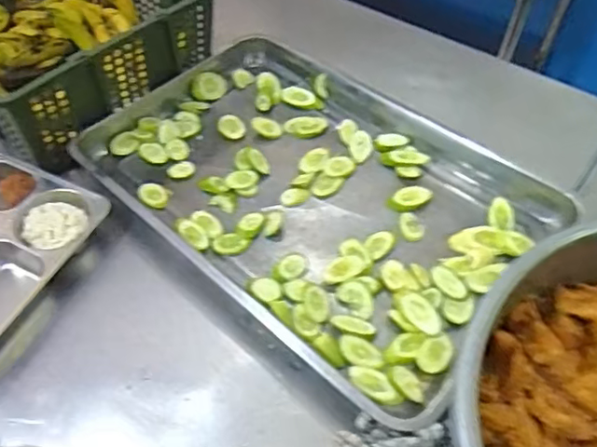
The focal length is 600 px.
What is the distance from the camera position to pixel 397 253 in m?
0.778

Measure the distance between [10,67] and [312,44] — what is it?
23.03 inches

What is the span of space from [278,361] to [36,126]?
0.452m

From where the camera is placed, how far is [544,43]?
83.06 inches

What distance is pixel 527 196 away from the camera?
0.819 metres

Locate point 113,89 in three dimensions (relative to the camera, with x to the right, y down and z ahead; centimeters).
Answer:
(-26.7, -19.3, 84.3)

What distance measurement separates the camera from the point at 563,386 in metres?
0.590

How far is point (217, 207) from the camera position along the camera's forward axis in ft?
2.671

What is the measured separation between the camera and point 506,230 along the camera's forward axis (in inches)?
30.92

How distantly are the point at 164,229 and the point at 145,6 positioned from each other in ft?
1.672

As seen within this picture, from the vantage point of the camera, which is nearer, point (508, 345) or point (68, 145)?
point (508, 345)

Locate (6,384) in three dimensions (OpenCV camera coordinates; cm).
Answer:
(-32.6, 18.0, 65.2)

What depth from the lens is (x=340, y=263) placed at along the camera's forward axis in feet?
2.471

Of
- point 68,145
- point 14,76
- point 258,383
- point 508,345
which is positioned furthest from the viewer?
point 14,76

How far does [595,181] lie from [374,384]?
45.6cm

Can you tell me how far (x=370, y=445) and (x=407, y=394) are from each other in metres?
0.080

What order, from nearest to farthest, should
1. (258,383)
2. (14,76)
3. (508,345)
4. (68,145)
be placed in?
(508,345)
(258,383)
(68,145)
(14,76)

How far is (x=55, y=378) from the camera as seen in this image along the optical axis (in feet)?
2.161

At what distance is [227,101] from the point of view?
3.109 ft

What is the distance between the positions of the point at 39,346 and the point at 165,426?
18.4 cm

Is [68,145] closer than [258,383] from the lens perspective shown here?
No

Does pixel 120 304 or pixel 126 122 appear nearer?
pixel 120 304

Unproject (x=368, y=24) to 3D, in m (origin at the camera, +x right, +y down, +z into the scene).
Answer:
(0.135, -0.385, 1.168)
